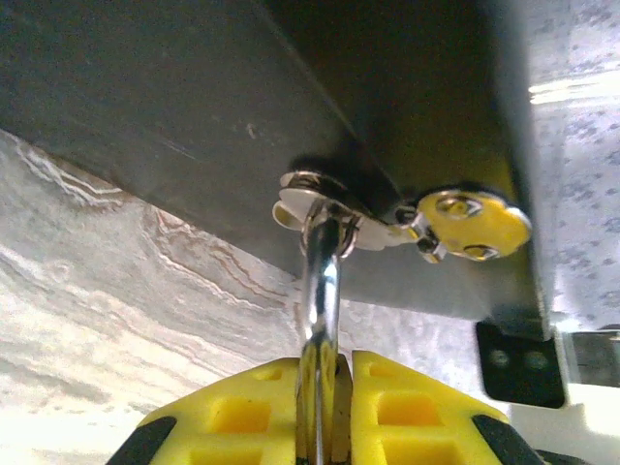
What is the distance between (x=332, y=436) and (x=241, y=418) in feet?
0.060

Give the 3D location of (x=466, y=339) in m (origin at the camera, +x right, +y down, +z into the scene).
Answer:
(0.169, 0.118, 0.420)

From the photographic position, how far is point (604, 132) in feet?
2.079

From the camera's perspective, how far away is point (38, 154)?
75 millimetres

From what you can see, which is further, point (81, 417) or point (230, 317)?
point (230, 317)

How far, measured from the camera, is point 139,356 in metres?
0.096

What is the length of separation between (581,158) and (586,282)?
21.4 cm

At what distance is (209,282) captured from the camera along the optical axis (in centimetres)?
11.4

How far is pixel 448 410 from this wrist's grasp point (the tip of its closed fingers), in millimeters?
36

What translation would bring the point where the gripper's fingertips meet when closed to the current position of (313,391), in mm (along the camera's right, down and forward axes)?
(-2, -9, -31)

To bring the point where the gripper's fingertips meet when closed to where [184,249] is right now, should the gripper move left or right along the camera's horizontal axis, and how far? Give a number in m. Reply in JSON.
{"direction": "left", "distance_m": 0.038}

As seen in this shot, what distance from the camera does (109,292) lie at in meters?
0.089

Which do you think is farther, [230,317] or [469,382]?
[469,382]

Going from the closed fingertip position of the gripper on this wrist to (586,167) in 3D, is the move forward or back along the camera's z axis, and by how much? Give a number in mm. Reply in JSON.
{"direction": "forward", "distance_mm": 539}

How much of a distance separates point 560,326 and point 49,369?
0.191 meters

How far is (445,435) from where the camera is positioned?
5.7 centimetres

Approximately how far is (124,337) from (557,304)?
66.4 cm

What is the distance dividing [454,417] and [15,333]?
83mm

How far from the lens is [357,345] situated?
19.9 centimetres

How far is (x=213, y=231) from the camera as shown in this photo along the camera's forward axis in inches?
4.33

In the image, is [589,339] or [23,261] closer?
[23,261]

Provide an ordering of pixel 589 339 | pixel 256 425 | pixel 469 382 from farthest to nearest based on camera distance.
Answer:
pixel 469 382 > pixel 589 339 > pixel 256 425

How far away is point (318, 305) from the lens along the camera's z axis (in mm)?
65

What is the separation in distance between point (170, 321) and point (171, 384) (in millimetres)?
18

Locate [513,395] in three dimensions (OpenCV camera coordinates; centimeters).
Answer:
(9.4, 7.7, 17.8)

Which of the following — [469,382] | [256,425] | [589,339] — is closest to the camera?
[256,425]

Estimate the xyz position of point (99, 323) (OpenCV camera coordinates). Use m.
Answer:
(-0.050, 0.021, 0.087)
